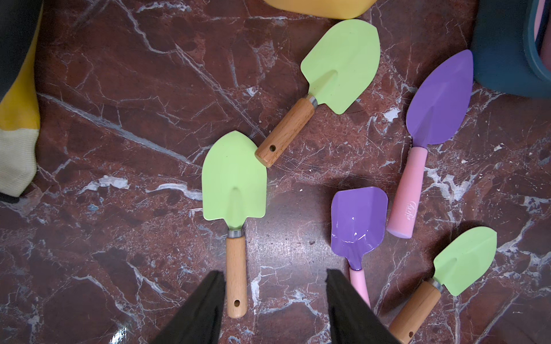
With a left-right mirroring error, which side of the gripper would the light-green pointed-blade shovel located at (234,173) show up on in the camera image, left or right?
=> Right.
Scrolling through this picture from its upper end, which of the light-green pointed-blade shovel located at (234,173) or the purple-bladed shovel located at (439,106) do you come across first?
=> The purple-bladed shovel.
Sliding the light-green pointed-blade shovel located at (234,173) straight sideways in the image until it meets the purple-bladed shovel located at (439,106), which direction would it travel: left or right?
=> Right.
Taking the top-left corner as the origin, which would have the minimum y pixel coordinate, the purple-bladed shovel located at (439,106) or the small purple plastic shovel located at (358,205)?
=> The purple-bladed shovel.
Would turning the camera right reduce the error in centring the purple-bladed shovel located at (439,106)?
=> Yes.
